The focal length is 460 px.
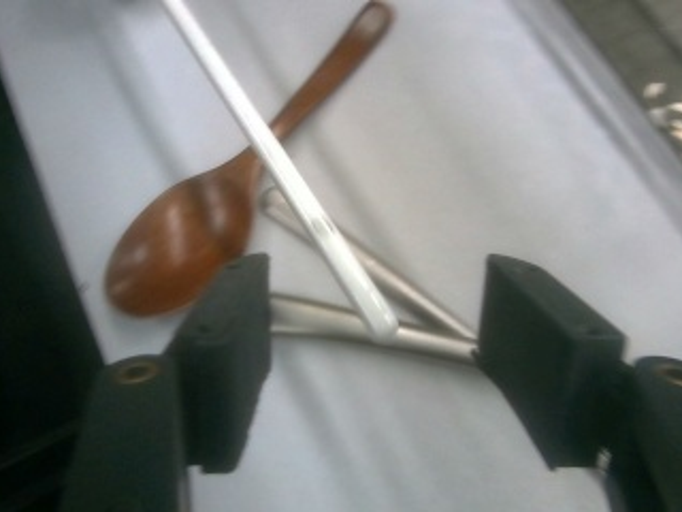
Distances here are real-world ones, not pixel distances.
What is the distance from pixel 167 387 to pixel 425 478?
132mm

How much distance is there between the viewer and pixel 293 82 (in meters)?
0.21

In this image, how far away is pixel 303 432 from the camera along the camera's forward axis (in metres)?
0.17

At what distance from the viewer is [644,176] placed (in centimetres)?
21.5

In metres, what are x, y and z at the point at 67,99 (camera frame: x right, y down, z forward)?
(-0.119, -0.068, 0.199)

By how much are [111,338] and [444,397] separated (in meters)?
0.13

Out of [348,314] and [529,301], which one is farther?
[348,314]

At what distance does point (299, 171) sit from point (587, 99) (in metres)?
0.14

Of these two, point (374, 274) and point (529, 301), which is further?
point (374, 274)

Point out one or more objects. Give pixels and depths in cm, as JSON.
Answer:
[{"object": "brown wooden spoon", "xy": [192, 233], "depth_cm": 16.5}]

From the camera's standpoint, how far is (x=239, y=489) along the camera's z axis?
0.524ft

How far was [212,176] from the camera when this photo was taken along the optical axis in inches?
7.12

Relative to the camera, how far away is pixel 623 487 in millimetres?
65

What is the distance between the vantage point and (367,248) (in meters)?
0.19

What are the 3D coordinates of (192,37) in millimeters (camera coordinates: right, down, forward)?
(-69, -102, 214)

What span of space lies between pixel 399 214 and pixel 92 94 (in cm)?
14.4

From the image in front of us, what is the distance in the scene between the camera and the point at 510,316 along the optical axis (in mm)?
89

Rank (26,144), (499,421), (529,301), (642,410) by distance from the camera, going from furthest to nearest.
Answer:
(26,144) → (499,421) → (529,301) → (642,410)
